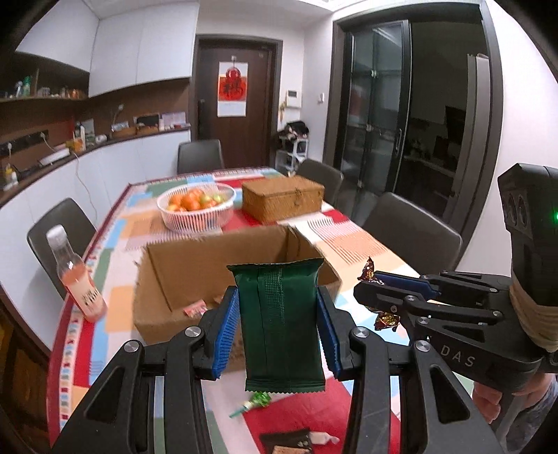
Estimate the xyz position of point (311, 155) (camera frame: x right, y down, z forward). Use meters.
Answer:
(0.378, -0.887, 2.201)

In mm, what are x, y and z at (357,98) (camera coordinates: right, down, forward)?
(717, -1225, 1510)

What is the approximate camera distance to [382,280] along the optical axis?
0.516ft

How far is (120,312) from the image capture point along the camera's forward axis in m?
0.32

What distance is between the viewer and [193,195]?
0.66 meters

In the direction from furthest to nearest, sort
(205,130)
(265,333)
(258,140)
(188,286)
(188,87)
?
1. (258,140)
2. (205,130)
3. (188,87)
4. (188,286)
5. (265,333)

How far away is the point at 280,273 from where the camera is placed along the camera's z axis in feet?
0.37

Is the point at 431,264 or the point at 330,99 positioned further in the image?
the point at 330,99

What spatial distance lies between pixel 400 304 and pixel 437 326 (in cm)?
3.6

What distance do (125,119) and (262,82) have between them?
157.2cm

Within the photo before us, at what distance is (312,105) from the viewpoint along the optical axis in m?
1.97

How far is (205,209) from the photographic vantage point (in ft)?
1.89

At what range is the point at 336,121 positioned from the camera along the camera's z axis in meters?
1.78

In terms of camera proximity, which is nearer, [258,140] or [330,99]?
[330,99]

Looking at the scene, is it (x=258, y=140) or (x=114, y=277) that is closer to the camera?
(x=114, y=277)

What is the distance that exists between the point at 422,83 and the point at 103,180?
2.69 metres

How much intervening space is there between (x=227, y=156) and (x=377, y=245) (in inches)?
87.64

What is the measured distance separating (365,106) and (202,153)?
4.687 feet

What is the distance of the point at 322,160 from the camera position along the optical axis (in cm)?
203.0

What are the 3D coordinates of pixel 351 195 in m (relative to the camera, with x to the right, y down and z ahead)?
(0.706, -0.402, 1.926)

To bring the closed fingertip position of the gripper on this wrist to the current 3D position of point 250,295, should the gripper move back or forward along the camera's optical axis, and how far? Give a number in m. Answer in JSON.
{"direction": "back", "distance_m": 0.020}

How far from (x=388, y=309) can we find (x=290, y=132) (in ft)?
7.66

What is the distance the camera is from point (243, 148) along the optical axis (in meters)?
2.41

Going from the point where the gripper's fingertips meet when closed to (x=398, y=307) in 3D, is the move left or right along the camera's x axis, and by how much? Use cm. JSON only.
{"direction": "right", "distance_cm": 8.0}

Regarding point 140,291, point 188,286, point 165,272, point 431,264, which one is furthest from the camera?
point 431,264

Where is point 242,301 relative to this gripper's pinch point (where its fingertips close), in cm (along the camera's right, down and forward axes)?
(-1.8, -0.1, -2.0)

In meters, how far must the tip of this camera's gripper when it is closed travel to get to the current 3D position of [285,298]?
0.02
